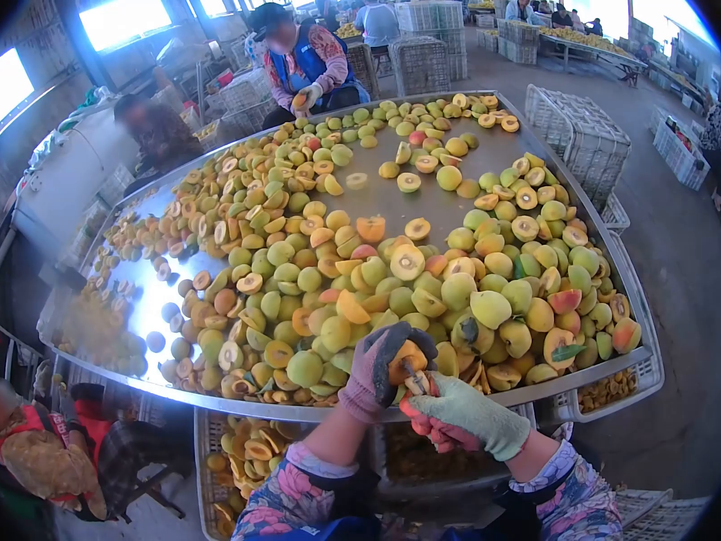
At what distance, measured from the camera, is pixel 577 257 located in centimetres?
41.6

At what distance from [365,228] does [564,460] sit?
55.8 cm

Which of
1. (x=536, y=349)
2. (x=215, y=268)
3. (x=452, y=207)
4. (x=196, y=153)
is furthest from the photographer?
(x=196, y=153)

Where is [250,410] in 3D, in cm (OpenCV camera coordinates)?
(-19.5, 25.0, 41.6)

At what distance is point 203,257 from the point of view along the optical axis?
77.5 centimetres

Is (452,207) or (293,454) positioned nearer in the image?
(293,454)

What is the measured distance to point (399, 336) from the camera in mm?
308

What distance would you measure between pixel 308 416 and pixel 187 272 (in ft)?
2.052

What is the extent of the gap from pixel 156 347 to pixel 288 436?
0.457m

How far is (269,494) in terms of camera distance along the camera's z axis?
25.7cm

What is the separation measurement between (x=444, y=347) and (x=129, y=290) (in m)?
1.120

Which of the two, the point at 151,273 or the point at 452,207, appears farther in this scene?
the point at 151,273

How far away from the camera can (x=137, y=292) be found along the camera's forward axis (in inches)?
31.44

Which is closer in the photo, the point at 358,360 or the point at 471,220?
the point at 358,360

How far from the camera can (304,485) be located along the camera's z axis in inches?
10.38

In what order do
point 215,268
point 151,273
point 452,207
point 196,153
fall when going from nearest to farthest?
point 452,207
point 215,268
point 151,273
point 196,153

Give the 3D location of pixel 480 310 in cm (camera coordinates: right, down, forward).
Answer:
(17.5, 5.8, 37.4)

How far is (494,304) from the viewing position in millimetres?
367

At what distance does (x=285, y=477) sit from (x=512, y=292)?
0.420 meters

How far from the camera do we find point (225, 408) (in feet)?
1.417

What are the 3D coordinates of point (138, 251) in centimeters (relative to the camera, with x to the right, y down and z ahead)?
(-99.1, -8.5, 94.0)

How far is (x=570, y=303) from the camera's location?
13.79 inches

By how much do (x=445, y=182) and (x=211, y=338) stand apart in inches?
26.36
